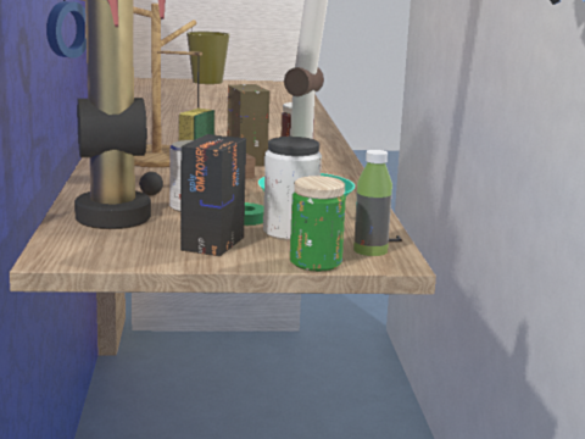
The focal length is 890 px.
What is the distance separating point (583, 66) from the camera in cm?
155.8

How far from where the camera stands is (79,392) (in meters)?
2.562

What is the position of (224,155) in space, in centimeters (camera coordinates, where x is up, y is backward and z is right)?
(9.0, -123.7, -9.5)

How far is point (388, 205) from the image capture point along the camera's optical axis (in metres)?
1.287

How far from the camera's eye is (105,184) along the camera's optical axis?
1.373 m

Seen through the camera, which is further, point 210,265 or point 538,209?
point 538,209

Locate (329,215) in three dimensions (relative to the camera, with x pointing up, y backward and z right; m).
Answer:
(0.006, -1.203, 0.050)

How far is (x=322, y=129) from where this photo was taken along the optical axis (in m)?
2.184

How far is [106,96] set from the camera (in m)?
1.330

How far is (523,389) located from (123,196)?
37.40 inches

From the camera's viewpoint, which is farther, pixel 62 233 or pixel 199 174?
pixel 62 233

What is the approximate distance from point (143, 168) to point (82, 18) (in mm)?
323

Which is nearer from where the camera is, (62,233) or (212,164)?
(212,164)

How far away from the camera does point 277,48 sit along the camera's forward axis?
2.914m

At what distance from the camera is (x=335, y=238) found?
1219 mm

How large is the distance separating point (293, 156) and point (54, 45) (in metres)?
0.644

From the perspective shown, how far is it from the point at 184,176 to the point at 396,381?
5.912 ft
